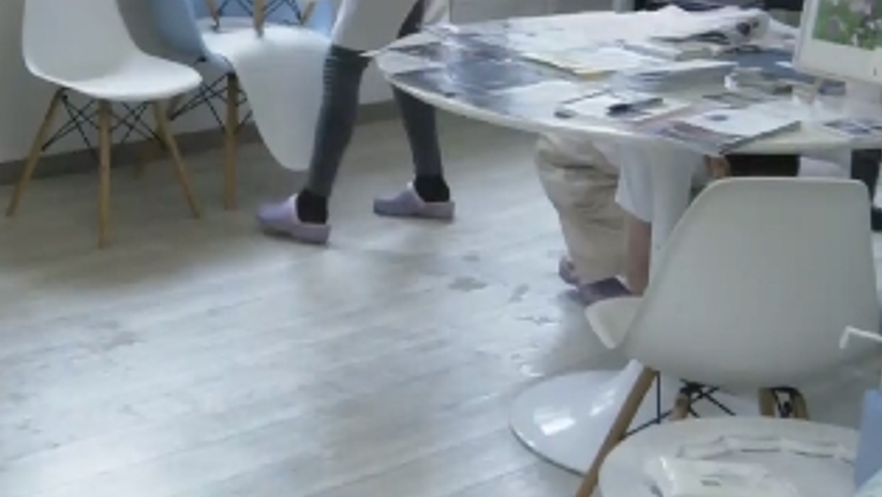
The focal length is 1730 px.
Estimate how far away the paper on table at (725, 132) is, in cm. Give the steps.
Opposite edges: (649, 128), (799, 124)
Actual span ≈ 24.9 cm
Span in pixels = √((799 - 649)² + (128 - 124)²) = 150 px
Depth = focal length × actual span / span in pixels = 1730 × 24.9 / 150 = 287.2 cm
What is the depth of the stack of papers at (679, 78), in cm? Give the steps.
Opposite edges: (609, 83), (731, 70)
Actual span ≈ 22.9 cm
Span in pixels = √((731 - 609)² + (83 - 70)²) = 123 px
Depth = focal length × actual span / span in pixels = 1730 × 22.9 / 123 = 322.1 cm
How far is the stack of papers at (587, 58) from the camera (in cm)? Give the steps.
Opposite edges: (521, 53), (652, 58)
Actual span ≈ 25.5 cm
Span in pixels = √((652 - 521)² + (58 - 53)²) = 131 px
Depth = focal length × actual span / span in pixels = 1730 × 25.5 / 131 = 336.8 cm
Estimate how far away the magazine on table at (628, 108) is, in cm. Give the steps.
Opposite edges: (558, 106), (687, 106)
Actual span ≈ 22.5 cm
Span in pixels = 687 - 558 = 129 px
Depth = focal length × actual span / span in pixels = 1730 × 22.5 / 129 = 301.7 cm
